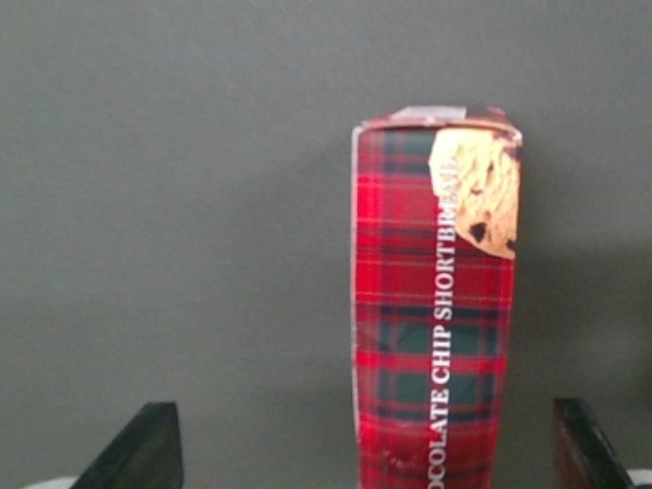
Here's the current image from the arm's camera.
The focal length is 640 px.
box (x, y): x=433, y=338
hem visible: 0
